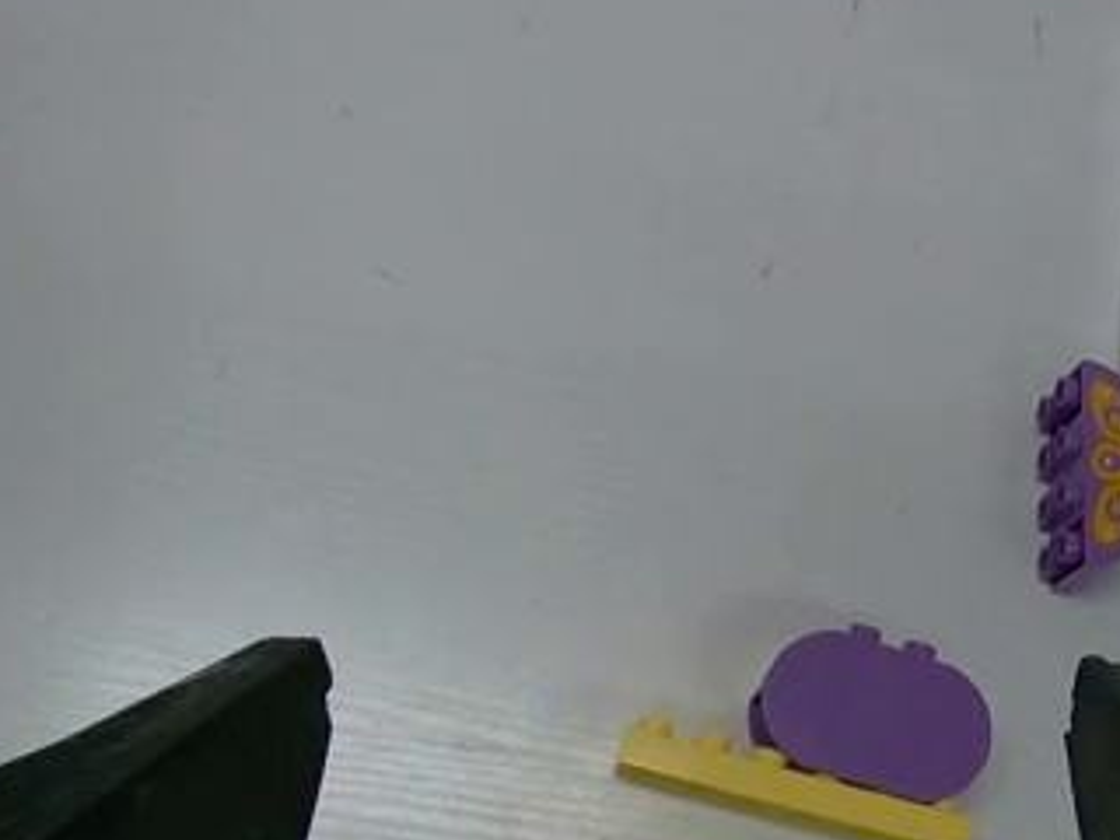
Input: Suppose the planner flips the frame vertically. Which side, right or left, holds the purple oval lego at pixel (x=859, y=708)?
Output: Right.
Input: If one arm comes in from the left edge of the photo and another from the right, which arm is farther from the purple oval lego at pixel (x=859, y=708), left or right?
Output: Left.
